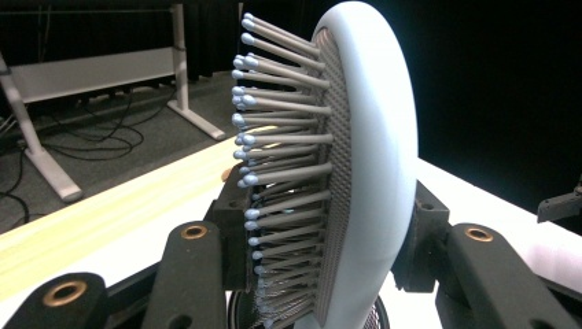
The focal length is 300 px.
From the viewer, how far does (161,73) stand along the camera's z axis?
1604mm

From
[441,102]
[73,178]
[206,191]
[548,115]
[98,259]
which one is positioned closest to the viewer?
[98,259]

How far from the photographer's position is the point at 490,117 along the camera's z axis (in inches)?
39.97

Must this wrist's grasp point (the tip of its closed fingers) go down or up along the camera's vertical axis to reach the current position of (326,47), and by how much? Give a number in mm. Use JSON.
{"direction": "up", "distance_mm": 39}

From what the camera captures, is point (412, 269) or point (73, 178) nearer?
point (412, 269)

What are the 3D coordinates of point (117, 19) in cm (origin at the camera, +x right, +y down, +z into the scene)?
(-80.8, -67.4, 137.4)

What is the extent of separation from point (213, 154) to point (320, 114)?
0.402 meters

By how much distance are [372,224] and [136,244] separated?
0.952 feet

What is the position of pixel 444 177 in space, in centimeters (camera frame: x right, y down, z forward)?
(23.9, 2.0, 46.3)

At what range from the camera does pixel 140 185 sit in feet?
1.258

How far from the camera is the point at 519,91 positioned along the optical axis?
94.2 cm

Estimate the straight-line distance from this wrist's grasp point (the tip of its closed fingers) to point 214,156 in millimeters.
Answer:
364

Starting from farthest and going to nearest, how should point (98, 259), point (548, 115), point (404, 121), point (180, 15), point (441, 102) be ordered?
1. point (180, 15)
2. point (441, 102)
3. point (548, 115)
4. point (98, 259)
5. point (404, 121)

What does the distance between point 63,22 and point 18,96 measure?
35.8 cm

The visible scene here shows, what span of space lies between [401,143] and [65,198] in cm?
138.4

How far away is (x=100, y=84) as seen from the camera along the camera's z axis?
55.16 inches

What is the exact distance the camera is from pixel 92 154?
4.506 feet

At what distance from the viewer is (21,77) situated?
1.158 meters

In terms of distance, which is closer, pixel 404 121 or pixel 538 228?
pixel 404 121

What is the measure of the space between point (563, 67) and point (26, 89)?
1885 mm

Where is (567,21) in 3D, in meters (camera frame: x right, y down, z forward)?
(0.765, -0.397, 0.822)

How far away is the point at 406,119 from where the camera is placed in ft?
0.207

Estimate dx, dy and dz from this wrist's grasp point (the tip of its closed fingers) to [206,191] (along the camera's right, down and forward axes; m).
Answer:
(-0.115, 0.026, 0.258)

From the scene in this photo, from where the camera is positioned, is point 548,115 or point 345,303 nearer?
point 345,303

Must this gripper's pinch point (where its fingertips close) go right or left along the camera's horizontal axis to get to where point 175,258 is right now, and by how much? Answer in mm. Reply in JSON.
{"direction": "left", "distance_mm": 34}

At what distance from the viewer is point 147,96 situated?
1860 millimetres

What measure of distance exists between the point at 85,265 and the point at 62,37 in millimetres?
1410
